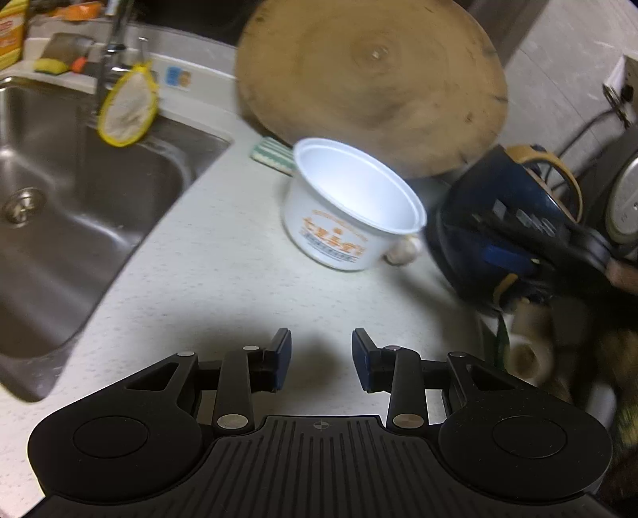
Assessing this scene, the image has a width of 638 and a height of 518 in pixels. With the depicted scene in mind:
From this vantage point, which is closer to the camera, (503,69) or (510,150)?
(510,150)

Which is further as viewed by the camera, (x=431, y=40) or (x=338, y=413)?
(x=431, y=40)

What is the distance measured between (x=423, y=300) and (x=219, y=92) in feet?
1.46

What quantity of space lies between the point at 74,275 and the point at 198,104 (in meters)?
0.35

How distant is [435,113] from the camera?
1.164 ft

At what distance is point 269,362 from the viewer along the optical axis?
0.10 m

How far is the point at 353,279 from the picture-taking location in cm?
30.7

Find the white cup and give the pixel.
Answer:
(351, 207)

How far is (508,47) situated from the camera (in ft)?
1.03

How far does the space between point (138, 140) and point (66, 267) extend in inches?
9.50

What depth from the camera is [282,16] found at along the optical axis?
315 millimetres

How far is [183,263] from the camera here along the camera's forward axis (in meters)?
0.23

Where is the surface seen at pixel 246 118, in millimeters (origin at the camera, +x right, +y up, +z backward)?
(-121, 240, -442)

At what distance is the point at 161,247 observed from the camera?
0.748ft

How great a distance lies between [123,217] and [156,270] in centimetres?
29.4

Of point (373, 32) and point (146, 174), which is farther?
point (146, 174)

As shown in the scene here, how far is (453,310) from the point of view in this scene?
35.5cm

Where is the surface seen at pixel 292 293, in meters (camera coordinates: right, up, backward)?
(-0.024, -0.026, -0.261)
